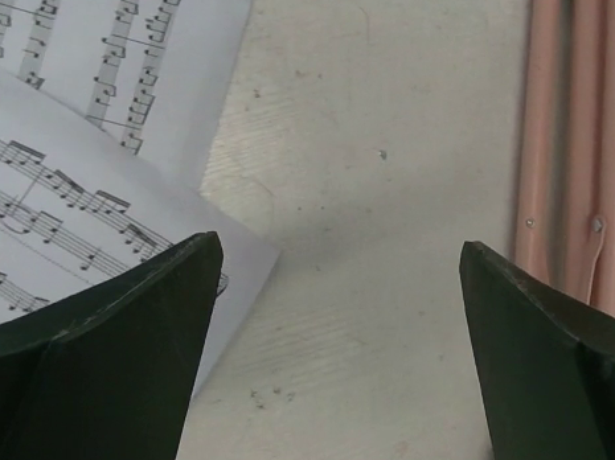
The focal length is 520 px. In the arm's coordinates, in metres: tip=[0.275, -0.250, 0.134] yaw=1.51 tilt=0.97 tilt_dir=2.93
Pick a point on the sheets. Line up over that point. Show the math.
Sheets: at (81, 25)
Where the gripper would land: (296, 238)
Error right in the picture ~ -0.106 m
Error up in the picture ~ 0.101 m
Picture right, in the arm's axes = (cos(yaw), sin(yaw)) = (cos(1.51), sin(1.51)) = (0.061, 0.998)
Picture up, in the arm's axes = (-sin(yaw), cos(yaw)) = (-0.998, 0.061)
Move = error right * picture right + error up * picture up = -0.106 * (0.061, 0.998) + 0.101 * (-0.998, 0.061) = (-0.107, -0.100) m
Target = tip + move = (0.275, -0.250) + (-0.107, -0.100) = (0.168, -0.350) m
Length of the move = sqrt((-0.107)**2 + (-0.100)**2) = 0.146 m
Lined up already (within 0.02 m)? 0.146 >= 0.02, so no
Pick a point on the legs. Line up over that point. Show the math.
Legs: at (579, 131)
Where the gripper would land: (296, 238)
Error right in the picture ~ 0.142 m
Error up in the picture ~ 0.057 m
Picture right, in the arm's axes = (cos(yaw), sin(yaw)) = (cos(1.51), sin(1.51)) = (0.061, 0.998)
Picture up, in the arm's axes = (-sin(yaw), cos(yaw)) = (-0.998, 0.061)
Move = error right * picture right + error up * picture up = 0.142 * (0.061, 0.998) + 0.057 * (-0.998, 0.061) = (-0.048, 0.145) m
Target = tip + move = (0.275, -0.250) + (-0.048, 0.145) = (0.227, -0.105) m
Length of the move = sqrt((-0.048)**2 + 0.145**2) = 0.153 m
Lined up already (within 0.02 m)? 0.153 >= 0.02, so no
